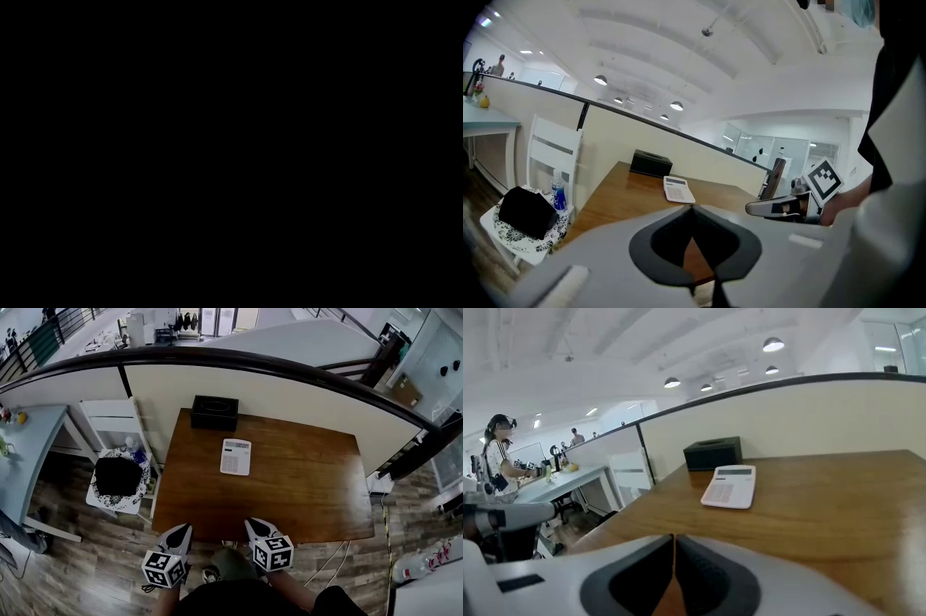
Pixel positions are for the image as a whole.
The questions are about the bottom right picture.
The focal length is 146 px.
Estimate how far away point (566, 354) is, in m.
2.42
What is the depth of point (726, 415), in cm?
55.3
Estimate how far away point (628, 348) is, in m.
3.31
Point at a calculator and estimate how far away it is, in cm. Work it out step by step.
Pixel: (730, 486)
Edge pixels: (709, 482), (755, 489)
Size in the image = sqrt((755 - 709)^2 + (489 - 482)^2) = 47 px
Real size ≈ 12.1 cm
Depth = focal length * real size / size in the image = 146 * 12.1 / 47 = 37.6 cm
